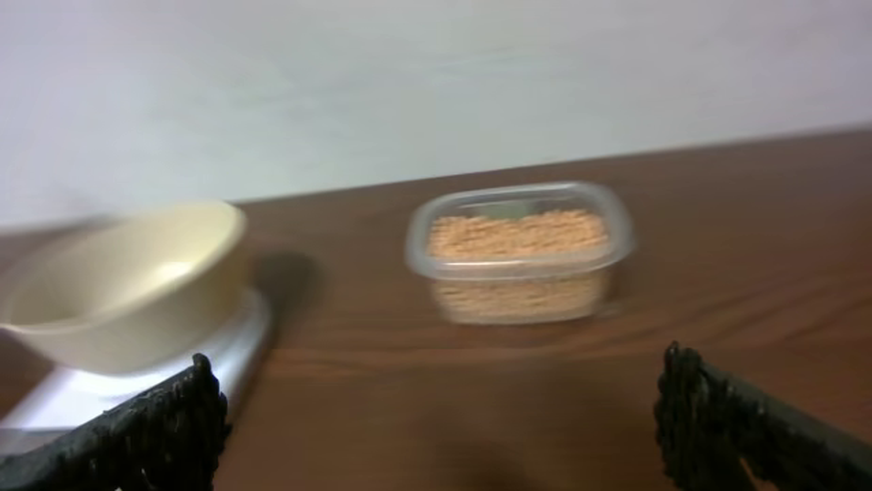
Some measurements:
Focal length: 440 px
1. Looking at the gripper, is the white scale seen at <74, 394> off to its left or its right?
left
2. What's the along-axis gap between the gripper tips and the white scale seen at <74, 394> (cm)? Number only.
18.1
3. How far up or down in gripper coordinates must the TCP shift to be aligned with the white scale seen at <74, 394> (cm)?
down 17.2
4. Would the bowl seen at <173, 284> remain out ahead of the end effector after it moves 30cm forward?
No
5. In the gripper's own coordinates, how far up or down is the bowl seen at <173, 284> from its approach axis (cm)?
down 6.9
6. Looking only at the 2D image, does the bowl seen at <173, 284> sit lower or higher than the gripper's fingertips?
Higher
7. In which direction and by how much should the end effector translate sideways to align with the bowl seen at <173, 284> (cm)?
left 16.5
